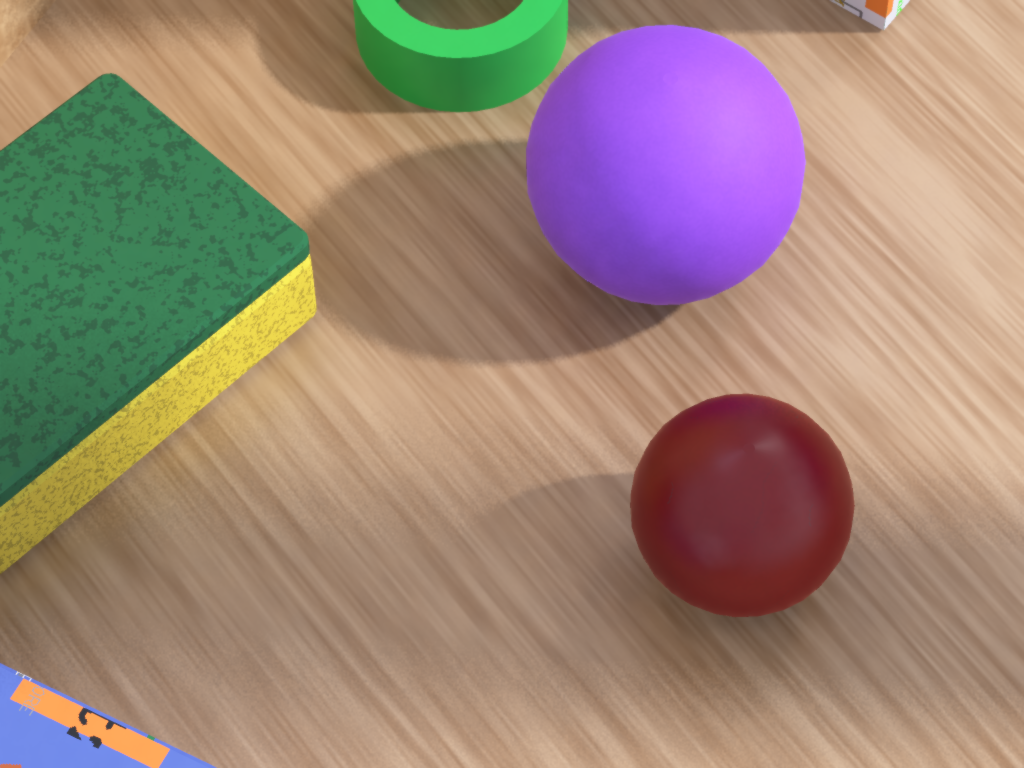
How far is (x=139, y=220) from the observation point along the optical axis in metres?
0.573

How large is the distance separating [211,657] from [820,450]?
4.91 inches

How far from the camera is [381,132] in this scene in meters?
0.619

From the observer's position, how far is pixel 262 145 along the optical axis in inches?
24.31

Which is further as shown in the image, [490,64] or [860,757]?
[490,64]

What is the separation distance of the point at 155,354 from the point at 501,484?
0.074 meters

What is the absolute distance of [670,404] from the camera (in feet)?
1.909

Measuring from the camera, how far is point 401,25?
0.610 m

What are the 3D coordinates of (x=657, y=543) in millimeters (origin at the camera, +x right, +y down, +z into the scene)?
(27, 30, 533)

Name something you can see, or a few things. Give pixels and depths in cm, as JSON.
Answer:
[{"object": "ball", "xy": [742, 505], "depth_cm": 52.3}]

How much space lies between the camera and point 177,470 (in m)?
0.574

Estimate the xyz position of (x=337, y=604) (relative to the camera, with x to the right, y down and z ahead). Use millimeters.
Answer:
(-34, 43, 558)

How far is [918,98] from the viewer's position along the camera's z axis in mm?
623

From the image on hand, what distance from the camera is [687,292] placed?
56.9cm

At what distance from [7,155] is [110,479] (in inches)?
2.78

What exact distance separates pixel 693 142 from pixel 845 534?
0.081m
